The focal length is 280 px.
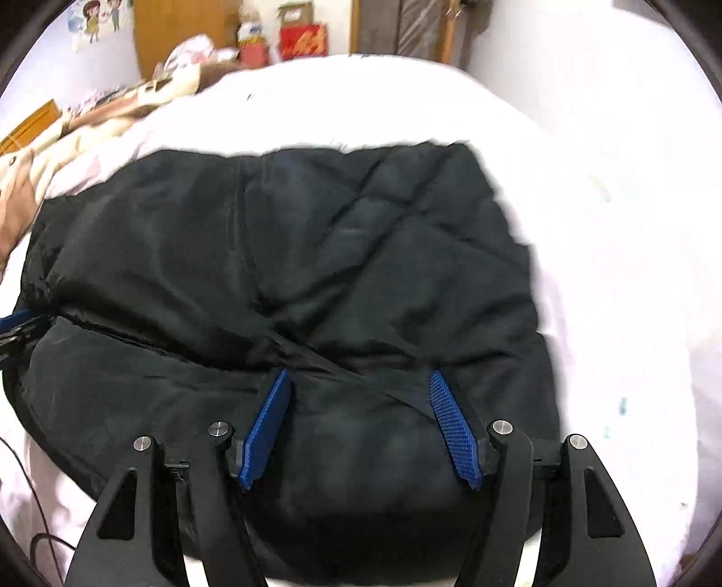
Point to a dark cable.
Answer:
(41, 512)

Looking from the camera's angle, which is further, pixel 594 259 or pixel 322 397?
pixel 594 259

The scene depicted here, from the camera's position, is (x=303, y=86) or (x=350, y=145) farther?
(x=303, y=86)

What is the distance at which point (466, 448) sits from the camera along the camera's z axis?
0.069 m

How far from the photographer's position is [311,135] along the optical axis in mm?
324

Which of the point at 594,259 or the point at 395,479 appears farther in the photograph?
the point at 594,259

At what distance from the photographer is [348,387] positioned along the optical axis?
121 mm

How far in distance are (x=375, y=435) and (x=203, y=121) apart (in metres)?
0.571

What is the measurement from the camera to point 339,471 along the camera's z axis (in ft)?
0.297

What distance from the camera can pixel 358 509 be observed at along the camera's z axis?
0.258ft

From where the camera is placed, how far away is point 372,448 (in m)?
0.098

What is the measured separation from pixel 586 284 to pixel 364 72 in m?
0.776

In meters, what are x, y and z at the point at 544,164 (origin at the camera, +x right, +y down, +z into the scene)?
(0.217, -0.162, 0.242)

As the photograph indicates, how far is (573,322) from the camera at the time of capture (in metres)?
0.150

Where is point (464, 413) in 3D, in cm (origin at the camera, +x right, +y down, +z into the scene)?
(3.3, 3.4, 7.8)

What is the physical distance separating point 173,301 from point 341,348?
0.092 meters

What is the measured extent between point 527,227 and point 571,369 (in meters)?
0.117

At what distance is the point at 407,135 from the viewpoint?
11.90 inches
